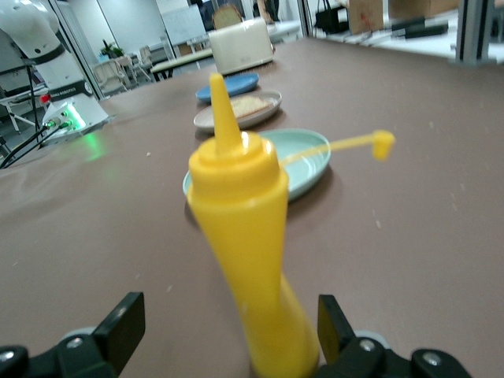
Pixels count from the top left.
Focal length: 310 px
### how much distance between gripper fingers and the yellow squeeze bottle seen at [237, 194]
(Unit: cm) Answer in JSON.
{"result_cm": 7.6}

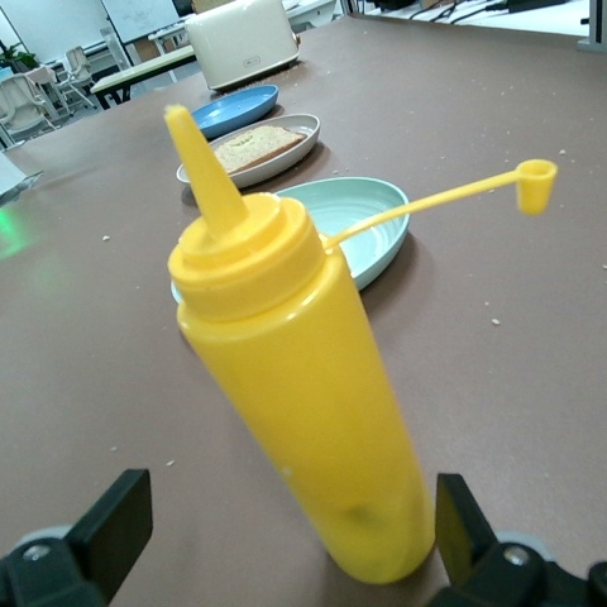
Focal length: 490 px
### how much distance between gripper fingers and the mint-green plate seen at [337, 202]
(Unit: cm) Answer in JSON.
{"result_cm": 32.5}

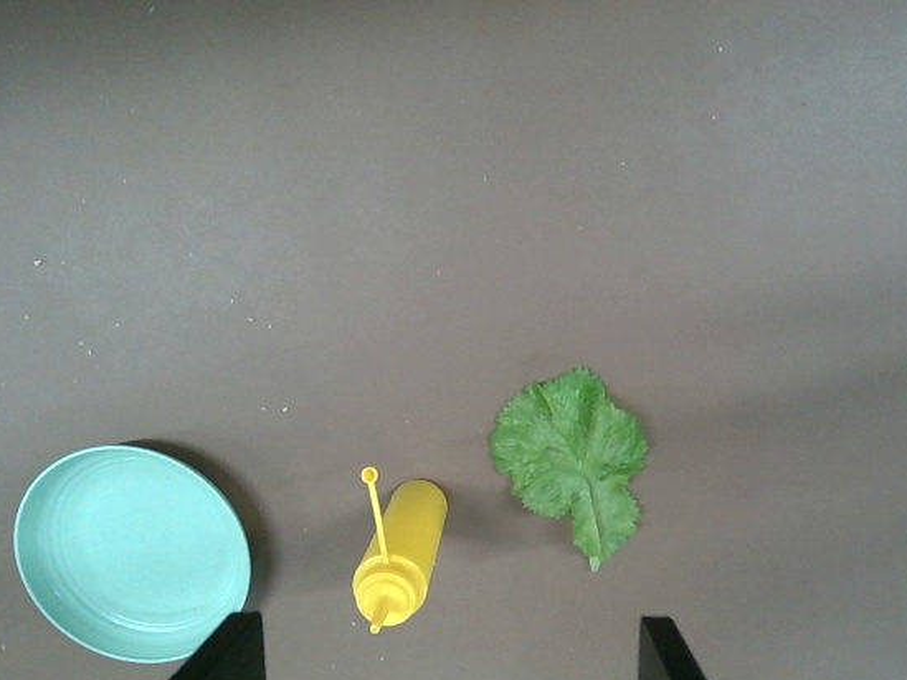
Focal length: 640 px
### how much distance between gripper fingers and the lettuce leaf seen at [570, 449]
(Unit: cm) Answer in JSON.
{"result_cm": 35.8}

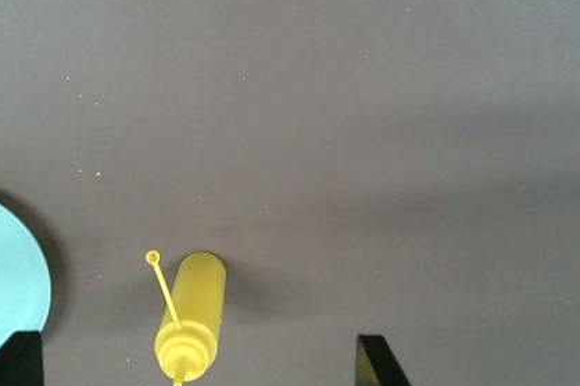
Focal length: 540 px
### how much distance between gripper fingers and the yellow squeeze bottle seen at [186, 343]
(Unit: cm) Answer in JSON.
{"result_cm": 24.1}

